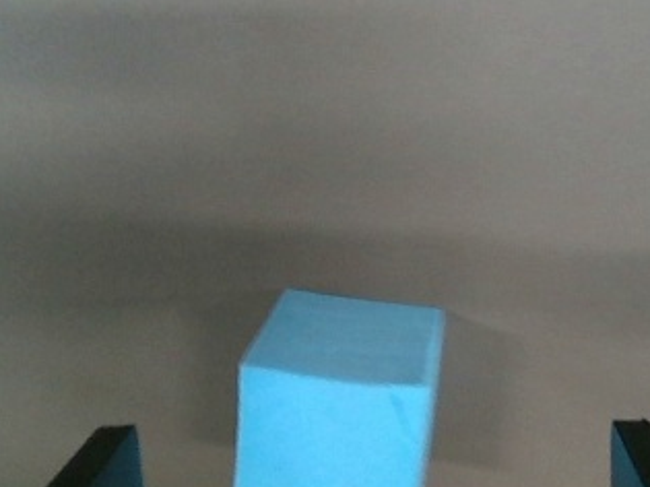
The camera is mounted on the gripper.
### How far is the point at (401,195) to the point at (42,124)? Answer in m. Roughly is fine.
0.14

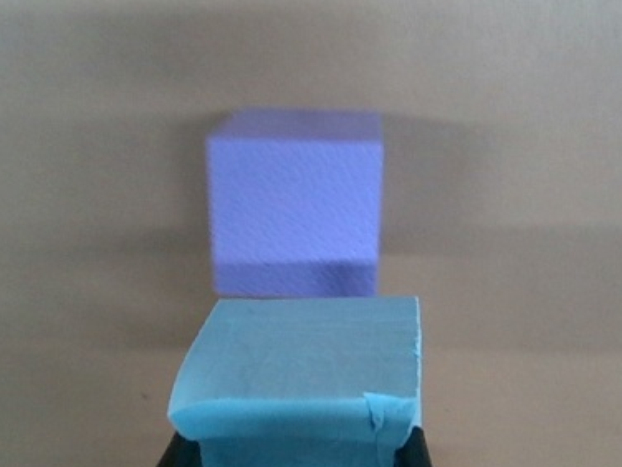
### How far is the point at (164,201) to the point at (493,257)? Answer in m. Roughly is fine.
0.15

